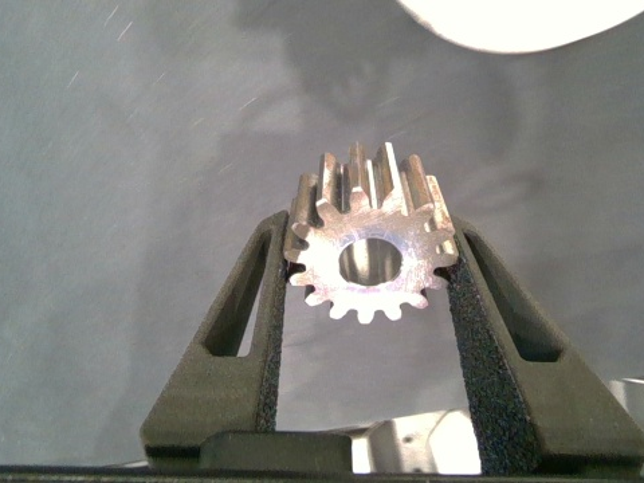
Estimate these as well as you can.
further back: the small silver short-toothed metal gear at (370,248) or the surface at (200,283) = the surface at (200,283)
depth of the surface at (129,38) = 174 millimetres
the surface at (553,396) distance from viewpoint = 69 millimetres
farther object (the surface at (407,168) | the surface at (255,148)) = the surface at (255,148)
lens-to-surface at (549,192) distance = 215 millimetres
